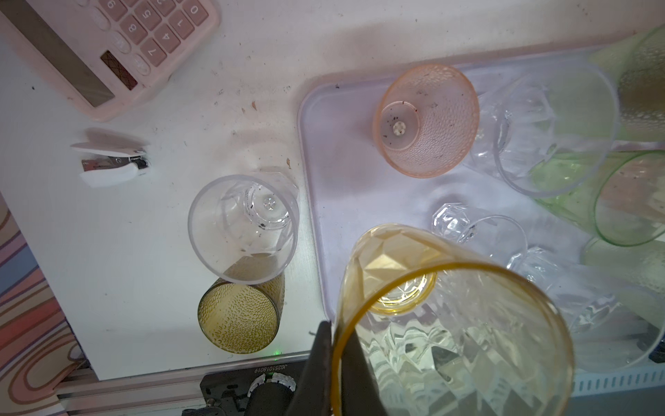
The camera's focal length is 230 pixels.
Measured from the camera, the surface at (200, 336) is 30.8 cm away.
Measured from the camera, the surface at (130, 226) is 27.0 cm away.
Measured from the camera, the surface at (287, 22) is 22.0 cm away.
